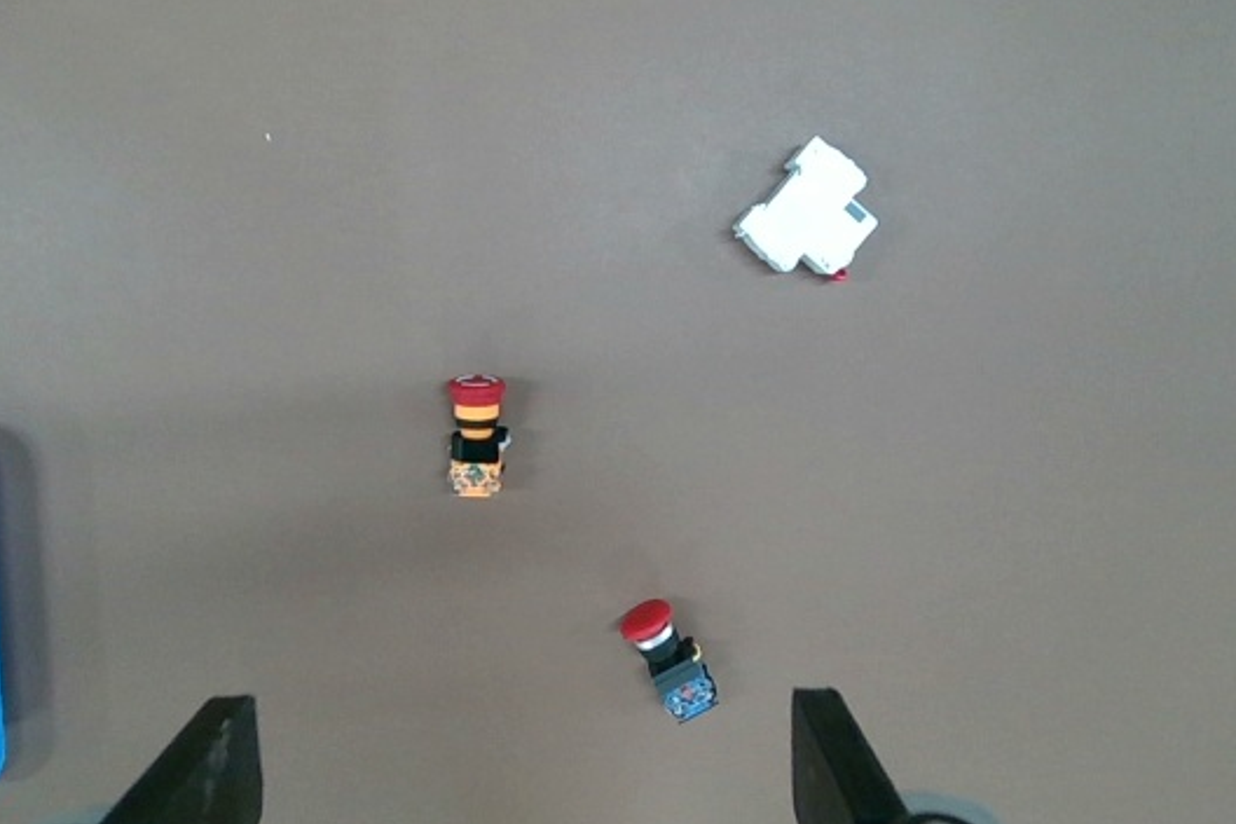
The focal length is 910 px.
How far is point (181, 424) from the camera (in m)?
0.62
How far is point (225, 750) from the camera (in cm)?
13.4
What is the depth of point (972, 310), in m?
0.61
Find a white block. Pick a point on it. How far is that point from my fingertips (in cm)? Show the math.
Where the fingertips would meet: at (526, 708), depth ~ 16.4 cm
White block: at (811, 211), depth ~ 56.5 cm
Ahead = object depth - fingertip depth = 56.5 - 16.4 = 40.1 cm
Right of the fingertips ~ 15.1 cm
Down from the fingertips ~ -16.4 cm
Straight-line distance = sqrt(ahead**2 + right**2 + down**2) = sqrt(40.1**2 + 15.1**2 + (-16.4)**2) = 45.9 cm
